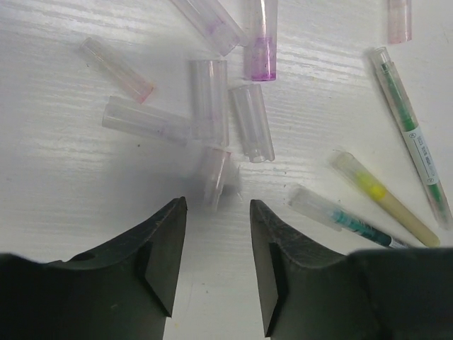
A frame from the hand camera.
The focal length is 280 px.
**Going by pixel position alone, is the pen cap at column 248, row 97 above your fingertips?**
yep

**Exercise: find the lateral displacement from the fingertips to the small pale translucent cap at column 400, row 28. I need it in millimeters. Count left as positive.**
-97

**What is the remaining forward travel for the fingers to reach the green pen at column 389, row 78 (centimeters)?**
5.5

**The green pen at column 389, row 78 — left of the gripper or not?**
nope

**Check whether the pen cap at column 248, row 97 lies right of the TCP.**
yep

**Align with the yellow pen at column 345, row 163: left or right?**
right

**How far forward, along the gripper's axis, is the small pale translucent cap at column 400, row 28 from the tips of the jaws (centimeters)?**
6.9

